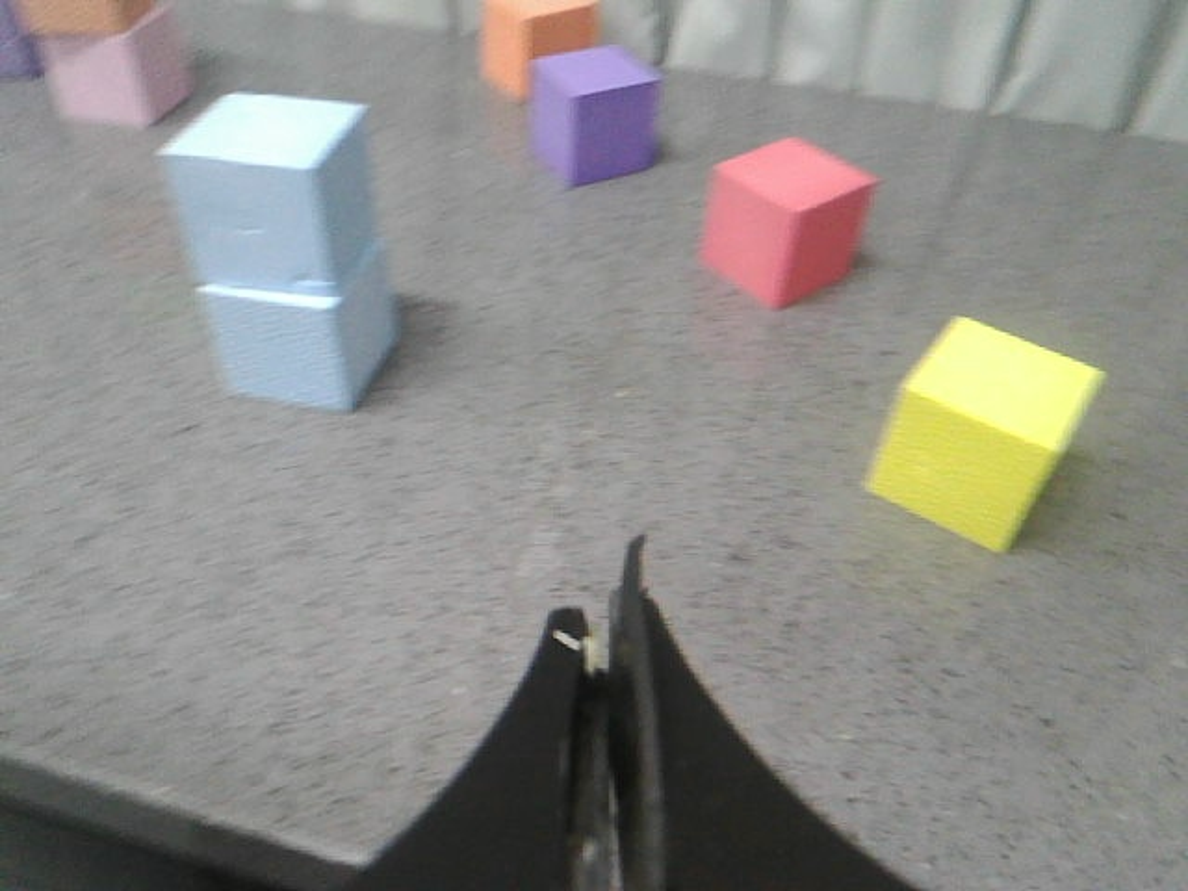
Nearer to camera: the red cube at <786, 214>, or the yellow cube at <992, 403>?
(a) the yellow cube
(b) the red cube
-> a
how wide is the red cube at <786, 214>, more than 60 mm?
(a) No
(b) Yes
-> b
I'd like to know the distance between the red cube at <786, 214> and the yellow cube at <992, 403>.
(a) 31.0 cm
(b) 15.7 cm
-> b
